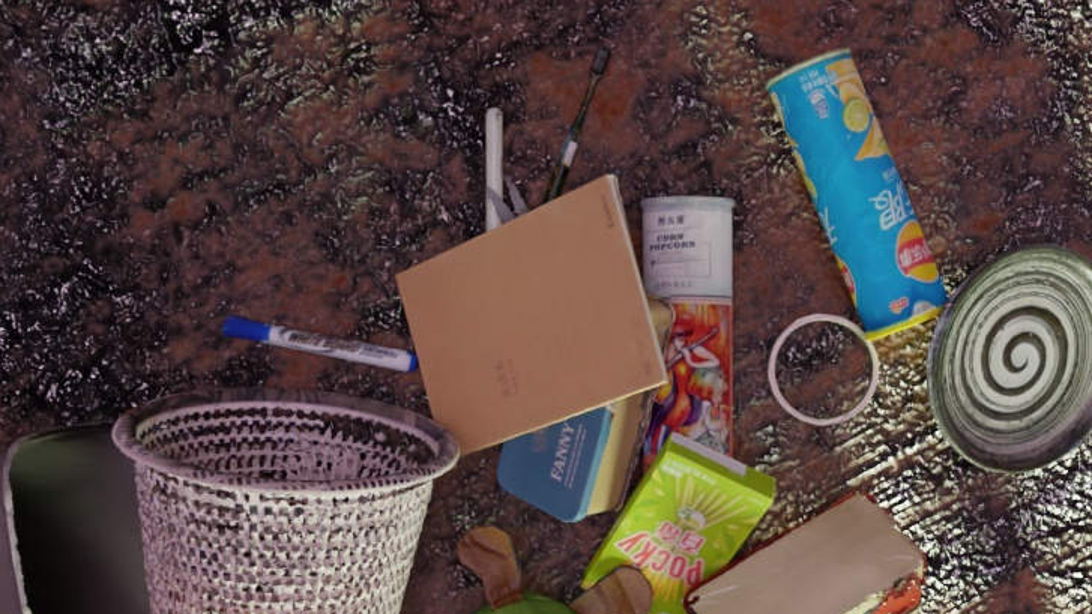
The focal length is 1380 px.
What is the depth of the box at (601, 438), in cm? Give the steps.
Opposite edges: (672, 312), (499, 486)
Real span across the view ≈ 17.8 cm
Span in pixels = √((672 − 499)² + (486 − 312)²) = 245 px
Depth = focal length × real span ÷ span in pixels = 1380 × 17.8 ÷ 245 = 100.3 cm
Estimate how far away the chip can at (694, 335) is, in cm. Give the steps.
Opposite edges: (689, 196), (689, 439)
Real span across the view ≈ 18.2 cm
Span in pixels = 439 − 196 = 243 px
Depth = focal length × real span ÷ span in pixels = 1380 × 18.2 ÷ 243 = 103.4 cm
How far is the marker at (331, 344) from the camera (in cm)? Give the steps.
Opposite edges: (222, 326), (417, 364)
Real span across the view ≈ 15.1 cm
Span in pixels = √((417 − 222)² + (364 − 326)²) = 199 px
Depth = focal length × real span ÷ span in pixels = 1380 × 15.1 ÷ 199 = 104.7 cm
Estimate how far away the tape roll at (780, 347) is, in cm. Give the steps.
Opposite edges: (765, 369), (880, 369)
Real span across the view ≈ 8.9 cm
Span in pixels = 880 − 765 = 115 px
Depth = focal length × real span ÷ span in pixels = 1380 × 8.9 ÷ 115 = 106.8 cm
